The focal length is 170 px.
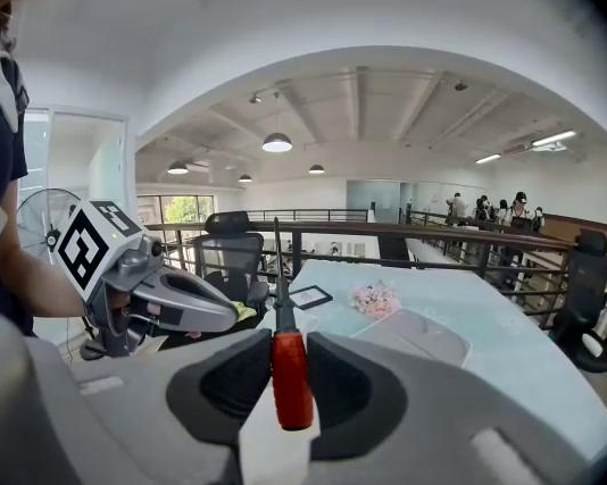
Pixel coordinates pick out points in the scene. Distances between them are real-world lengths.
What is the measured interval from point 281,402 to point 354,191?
6371 millimetres

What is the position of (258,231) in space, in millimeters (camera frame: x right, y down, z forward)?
(-332, -86, 1240)

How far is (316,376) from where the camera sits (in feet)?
0.297

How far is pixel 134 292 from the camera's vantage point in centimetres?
10.7

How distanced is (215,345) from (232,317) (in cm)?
8.9

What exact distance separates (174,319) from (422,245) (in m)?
5.197

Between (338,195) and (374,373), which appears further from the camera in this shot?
(338,195)

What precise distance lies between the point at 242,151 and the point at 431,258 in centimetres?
626.5

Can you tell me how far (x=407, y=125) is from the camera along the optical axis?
12.597ft

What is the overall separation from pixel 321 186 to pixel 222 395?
20.031 feet

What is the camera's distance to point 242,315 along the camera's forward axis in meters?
0.976

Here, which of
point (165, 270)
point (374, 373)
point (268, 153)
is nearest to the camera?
point (374, 373)

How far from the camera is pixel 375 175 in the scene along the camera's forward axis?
5.434m

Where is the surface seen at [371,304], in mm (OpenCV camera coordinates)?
(218, 197, 516)

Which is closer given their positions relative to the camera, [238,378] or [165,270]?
[238,378]

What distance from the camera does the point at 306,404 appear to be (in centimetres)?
8.9

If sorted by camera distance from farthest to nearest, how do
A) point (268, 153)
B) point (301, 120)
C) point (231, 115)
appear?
point (268, 153) → point (301, 120) → point (231, 115)

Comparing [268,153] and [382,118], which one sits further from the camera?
[268,153]

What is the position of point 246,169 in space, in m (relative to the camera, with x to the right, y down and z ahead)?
(-2.052, -2.670, 5.759)

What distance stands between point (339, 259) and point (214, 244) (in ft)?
2.930

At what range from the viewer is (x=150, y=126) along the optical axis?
4.363 ft

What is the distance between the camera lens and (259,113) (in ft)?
11.393

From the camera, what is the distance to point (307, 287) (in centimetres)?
68.6
